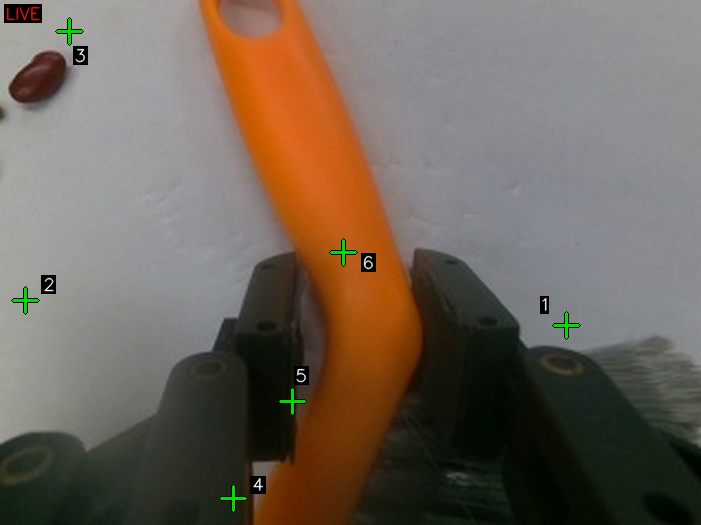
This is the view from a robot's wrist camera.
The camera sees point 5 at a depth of 72 mm.
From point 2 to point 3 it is 72 mm.
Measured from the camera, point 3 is 121 mm away.
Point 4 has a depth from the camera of 45 mm.
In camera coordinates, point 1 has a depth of 112 mm.
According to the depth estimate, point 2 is 108 mm from the camera.
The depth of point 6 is 84 mm.
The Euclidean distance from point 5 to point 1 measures 70 mm.
